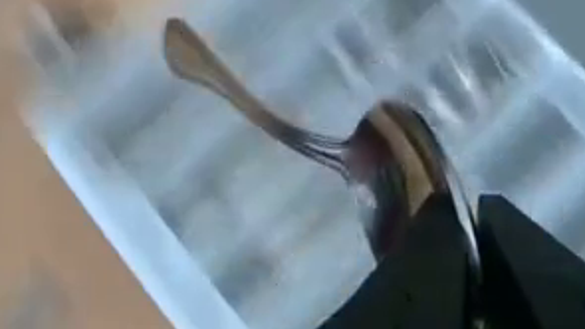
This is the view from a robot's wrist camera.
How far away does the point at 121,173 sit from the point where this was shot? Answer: About 0.433 meters
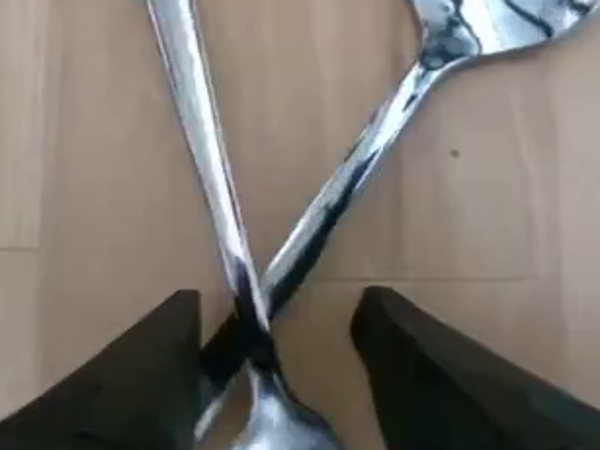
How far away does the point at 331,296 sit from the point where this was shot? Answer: About 0.116 meters
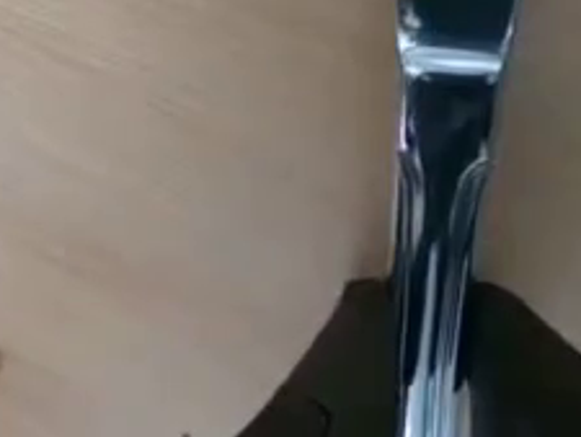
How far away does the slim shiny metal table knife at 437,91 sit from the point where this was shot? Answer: About 0.074 meters
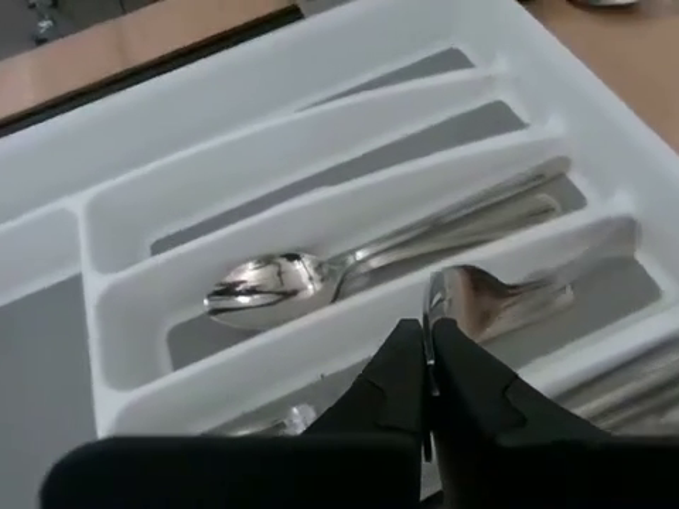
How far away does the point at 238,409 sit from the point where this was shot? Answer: About 0.216 meters
